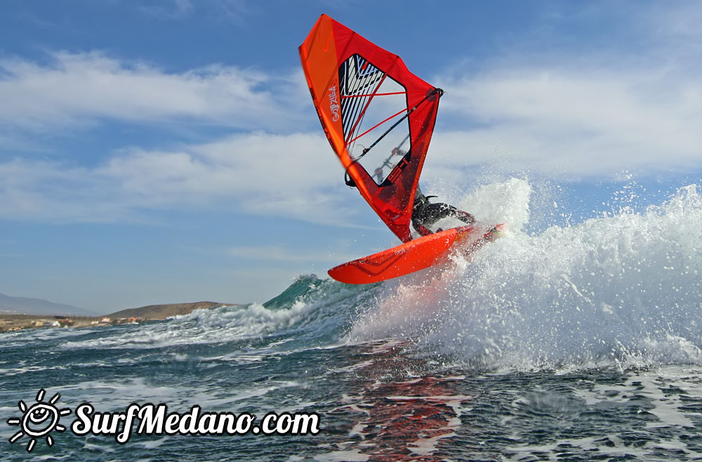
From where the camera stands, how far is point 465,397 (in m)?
4.27

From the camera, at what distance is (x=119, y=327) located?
15.1 metres

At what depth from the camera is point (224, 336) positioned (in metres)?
10.7

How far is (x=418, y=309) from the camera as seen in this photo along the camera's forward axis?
8789 millimetres

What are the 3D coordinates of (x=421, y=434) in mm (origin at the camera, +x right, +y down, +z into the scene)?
(487, 1402, 3469)

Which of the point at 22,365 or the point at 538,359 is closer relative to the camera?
the point at 538,359

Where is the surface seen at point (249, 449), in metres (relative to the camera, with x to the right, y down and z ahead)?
(-0.68, 1.46, 3.36)

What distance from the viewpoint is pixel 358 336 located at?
8.57 metres

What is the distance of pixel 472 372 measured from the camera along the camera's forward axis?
5.15m

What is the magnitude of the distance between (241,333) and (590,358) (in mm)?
7613

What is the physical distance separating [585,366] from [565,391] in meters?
0.92

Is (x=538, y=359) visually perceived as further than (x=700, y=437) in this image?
Yes

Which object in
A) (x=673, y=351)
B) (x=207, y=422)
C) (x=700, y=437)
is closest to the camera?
(x=700, y=437)

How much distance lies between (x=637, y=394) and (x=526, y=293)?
7.96ft

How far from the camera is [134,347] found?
9500 millimetres

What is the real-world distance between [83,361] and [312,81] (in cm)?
662

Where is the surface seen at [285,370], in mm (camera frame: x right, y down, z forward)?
(-809, 1717, 6195)

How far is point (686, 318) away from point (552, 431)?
10.2ft

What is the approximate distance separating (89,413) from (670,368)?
5381 millimetres

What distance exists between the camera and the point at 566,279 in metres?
6.26

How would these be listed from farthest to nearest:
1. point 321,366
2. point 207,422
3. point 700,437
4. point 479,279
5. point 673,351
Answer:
point 479,279 > point 321,366 > point 673,351 > point 207,422 > point 700,437

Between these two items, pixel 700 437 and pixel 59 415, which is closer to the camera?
pixel 700 437

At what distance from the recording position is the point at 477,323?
635 centimetres
